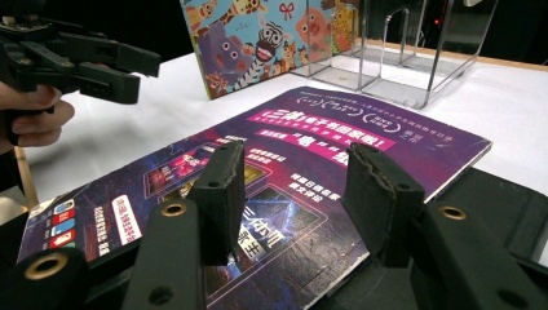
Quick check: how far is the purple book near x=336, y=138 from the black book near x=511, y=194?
103 millimetres
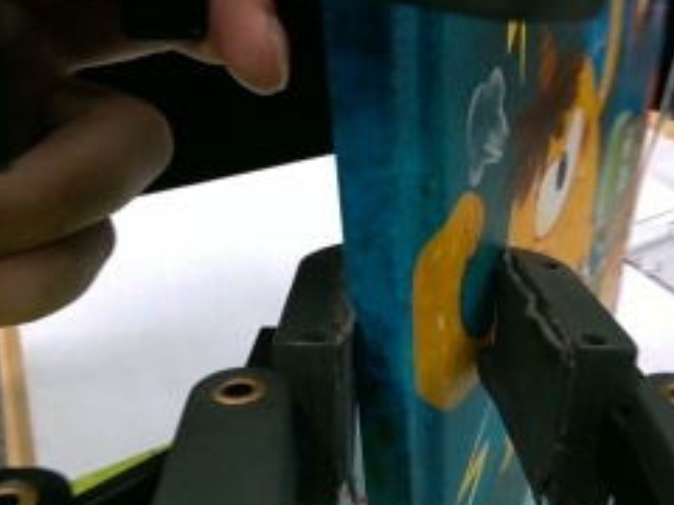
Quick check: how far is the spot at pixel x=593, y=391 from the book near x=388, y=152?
38 millimetres
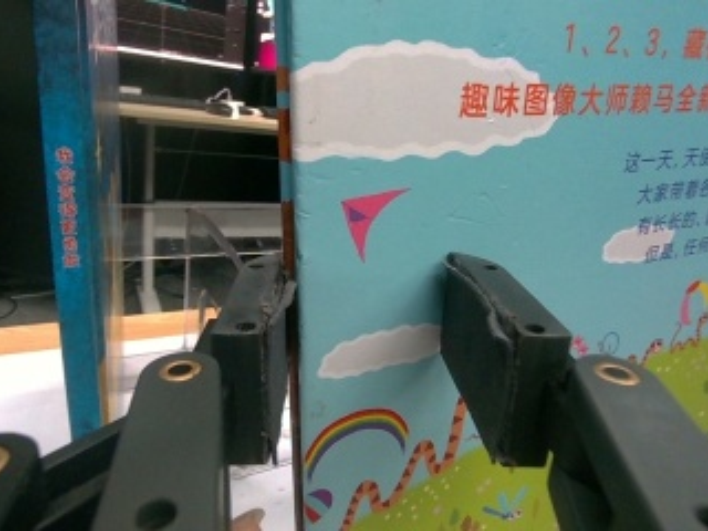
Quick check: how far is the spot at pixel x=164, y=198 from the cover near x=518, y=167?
1915 millimetres
